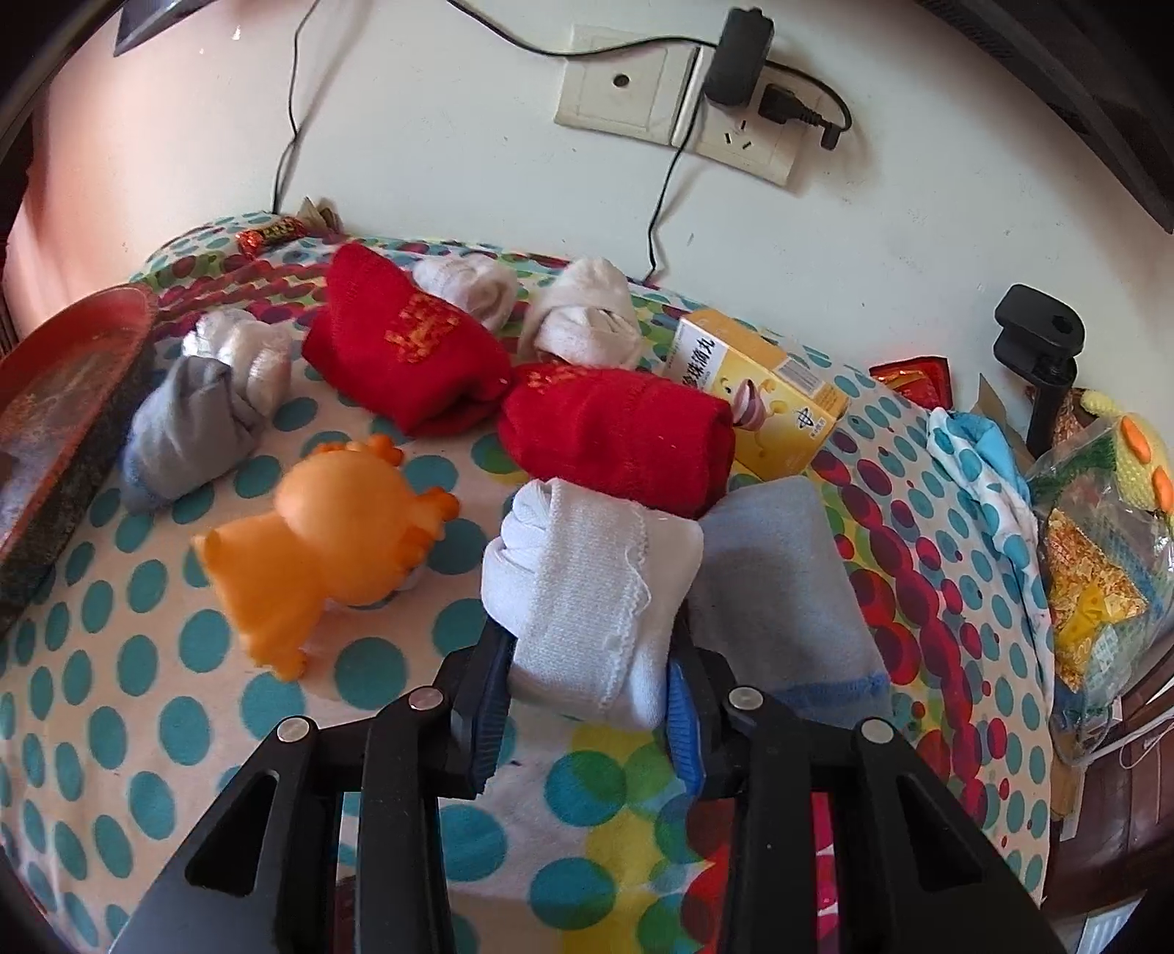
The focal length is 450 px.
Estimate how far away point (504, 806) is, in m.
0.105
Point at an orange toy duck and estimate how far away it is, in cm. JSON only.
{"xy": [344, 531], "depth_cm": 10.7}
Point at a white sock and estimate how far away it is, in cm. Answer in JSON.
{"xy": [580, 319], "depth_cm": 17.9}
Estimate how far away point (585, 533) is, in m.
0.093
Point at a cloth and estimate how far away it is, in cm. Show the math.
Pixel: (585, 574)
Opposite edges: (556, 710), (607, 496)
Apparent size = √((607 − 556)² + (710 − 496)²) = 220 px
Real size ≈ 4.8 cm
Depth = focal length × real size / apparent size = 450 × 4.8 / 220 = 9.8 cm
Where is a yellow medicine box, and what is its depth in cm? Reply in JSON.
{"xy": [784, 409], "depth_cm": 18.1}
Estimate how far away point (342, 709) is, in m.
0.112
